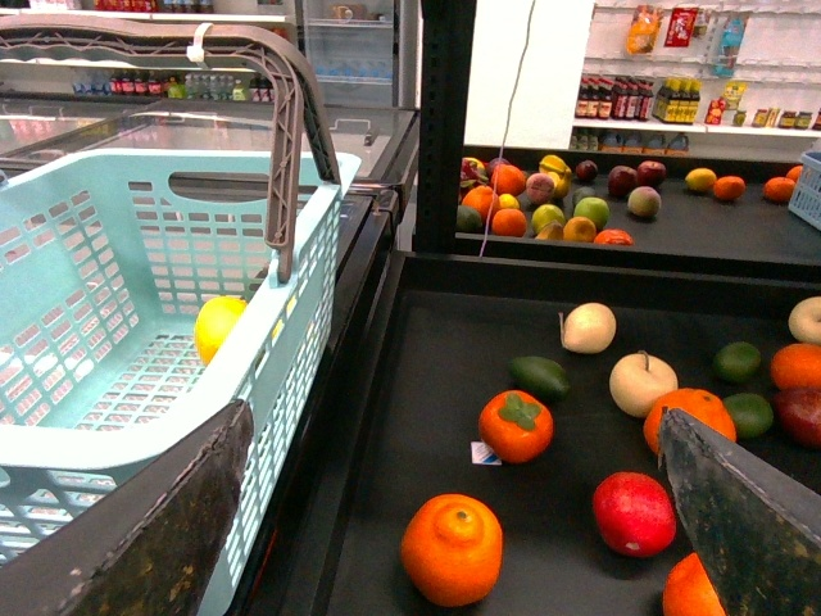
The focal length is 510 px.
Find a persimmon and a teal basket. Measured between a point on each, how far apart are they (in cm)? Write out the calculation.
Persimmon: at (515, 425), depth ~ 58.9 cm
Teal basket: at (141, 321), depth ~ 54.1 cm
Gap in the image plane ~ 42.4 cm
Depth gap = 58.9 - 54.1 = 4.8 cm
Distance = sqrt(gap in the image plane**2 + depth gap**2) = sqrt(42.4**2 + 4.8**2) = 42.7 cm
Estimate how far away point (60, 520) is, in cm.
21.8
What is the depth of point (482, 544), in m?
0.447
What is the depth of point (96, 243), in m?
0.482
